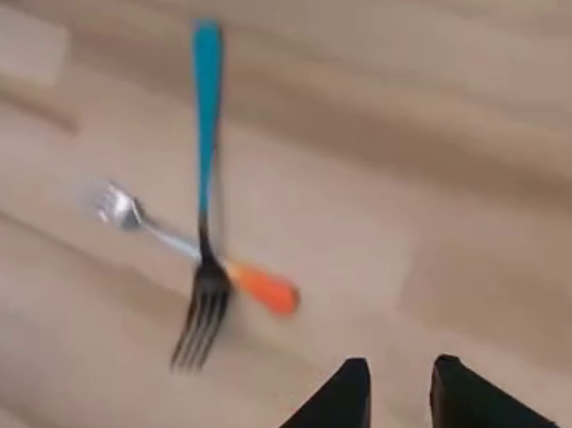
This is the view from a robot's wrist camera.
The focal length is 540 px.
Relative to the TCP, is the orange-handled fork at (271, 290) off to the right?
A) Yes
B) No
B)

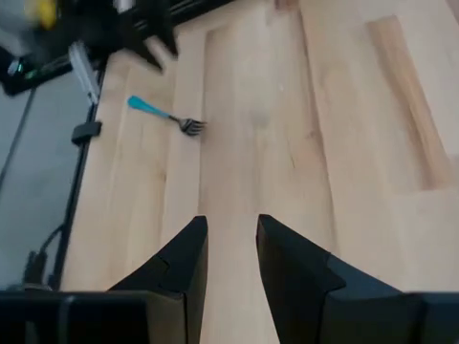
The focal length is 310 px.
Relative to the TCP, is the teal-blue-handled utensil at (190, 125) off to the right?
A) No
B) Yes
A)

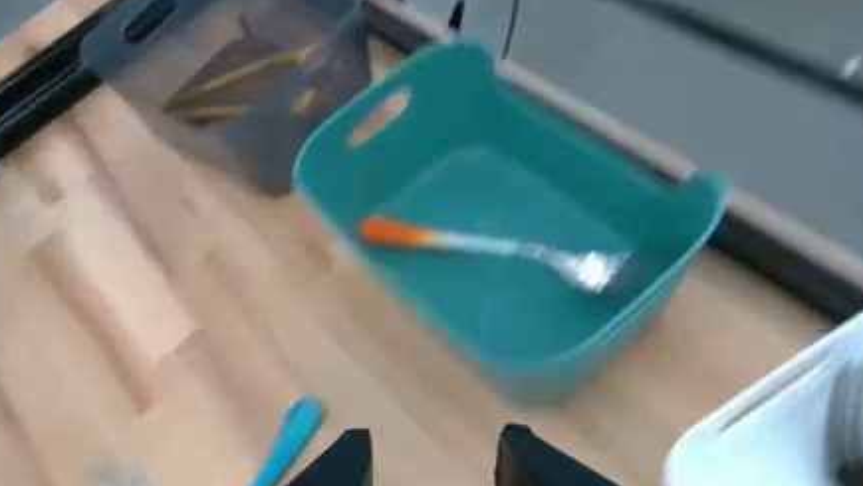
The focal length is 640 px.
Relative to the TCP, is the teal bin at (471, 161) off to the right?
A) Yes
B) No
A)

